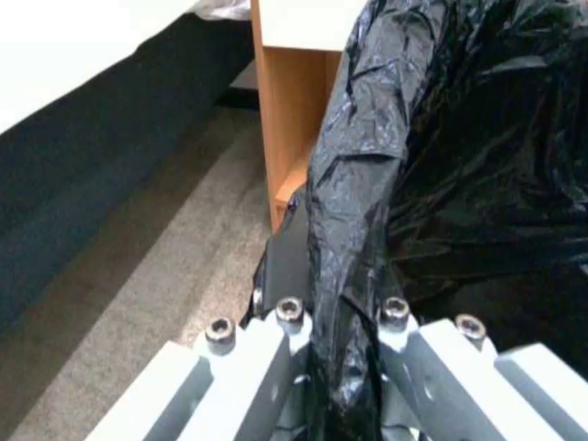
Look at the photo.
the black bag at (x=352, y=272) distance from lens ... 9.8 centimeters
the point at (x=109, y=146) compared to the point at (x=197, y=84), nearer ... the point at (x=109, y=146)
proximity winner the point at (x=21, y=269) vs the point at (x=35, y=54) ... the point at (x=35, y=54)
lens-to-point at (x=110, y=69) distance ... 40.3 centimeters
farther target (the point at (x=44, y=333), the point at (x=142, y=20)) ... the point at (x=44, y=333)
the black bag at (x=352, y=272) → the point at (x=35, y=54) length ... 29.2 centimeters
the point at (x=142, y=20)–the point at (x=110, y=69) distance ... 7.6 centimeters
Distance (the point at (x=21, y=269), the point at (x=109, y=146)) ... 14.3 centimeters
